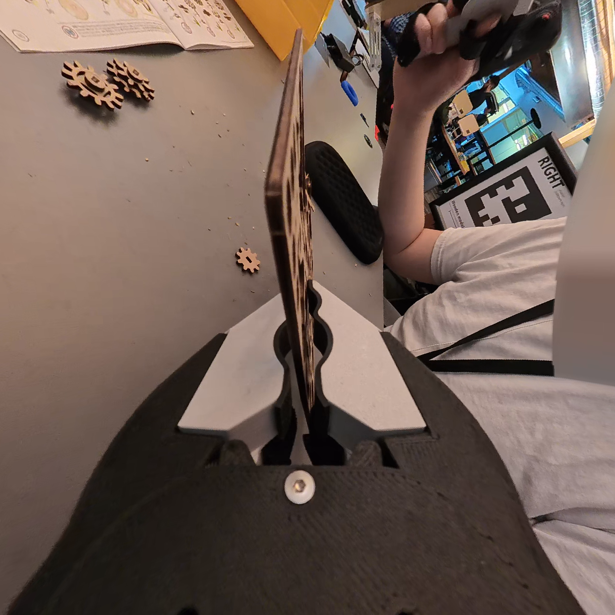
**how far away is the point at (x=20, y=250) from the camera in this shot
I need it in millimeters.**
118

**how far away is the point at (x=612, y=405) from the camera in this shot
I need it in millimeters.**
223

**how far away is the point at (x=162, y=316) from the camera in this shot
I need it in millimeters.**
154

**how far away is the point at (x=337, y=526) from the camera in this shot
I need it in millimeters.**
45

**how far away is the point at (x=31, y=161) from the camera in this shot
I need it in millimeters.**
132

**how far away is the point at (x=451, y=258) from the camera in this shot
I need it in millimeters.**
435

